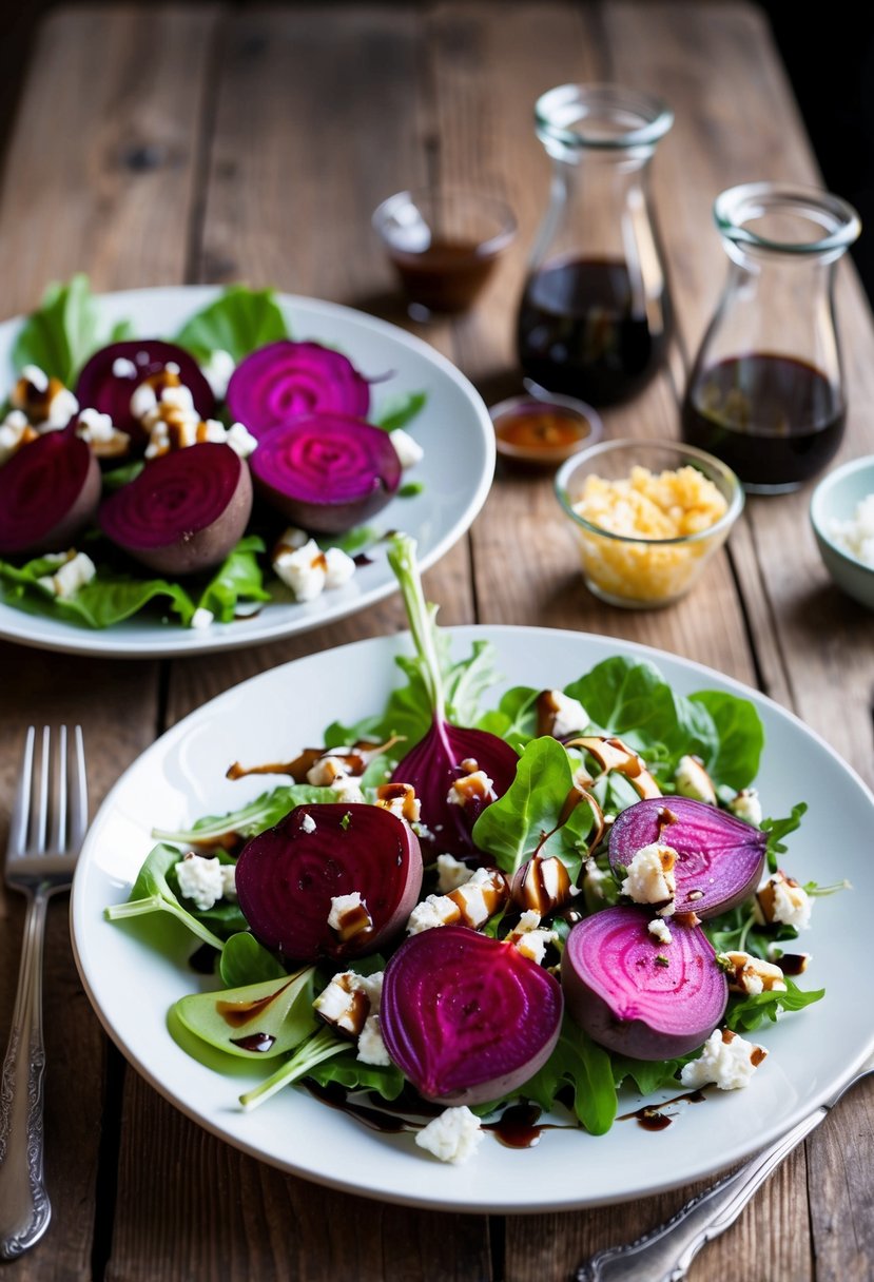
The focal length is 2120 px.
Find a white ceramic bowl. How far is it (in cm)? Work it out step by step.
Position in the image: (843, 509)
Opposite edges: (841, 467), (848, 595)
Size in the image = √((848 − 841)² + (595 − 467)²) = 128 px
Real size ≈ 5.5 cm
Distance = focal length × real size / size in the image = 2120 × 5.5 / 128 = 91.1 cm
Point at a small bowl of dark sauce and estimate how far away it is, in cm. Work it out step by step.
Position in the image: (444, 245)
Opposite edges: (408, 310), (480, 193)
Size in the image = √((480 − 408)² + (310 − 193)²) = 137 px
Real size ≈ 7.2 cm
Distance = focal length × real size / size in the image = 2120 × 7.2 / 137 = 111.4 cm
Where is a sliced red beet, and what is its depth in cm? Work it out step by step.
Position in the image: (330, 874)
Opposite edges: (239, 906), (421, 855)
Size in the image = √((421 − 239)² + (906 − 855)²) = 189 px
Real size ≈ 6.2 cm
Distance = focal length × real size / size in the image = 2120 × 6.2 / 189 = 69.5 cm
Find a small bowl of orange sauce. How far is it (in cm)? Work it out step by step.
Position in the image: (543, 428)
Opposite edges: (494, 431), (602, 426)
Size in the image = √((602 − 494)² + (431 − 426)²) = 108 px
Real size ≈ 5.0 cm
Distance = focal length × real size / size in the image = 2120 × 5.0 / 108 = 98.1 cm
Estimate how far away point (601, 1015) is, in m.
0.665
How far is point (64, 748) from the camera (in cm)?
81.9
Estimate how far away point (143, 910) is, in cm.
70.9
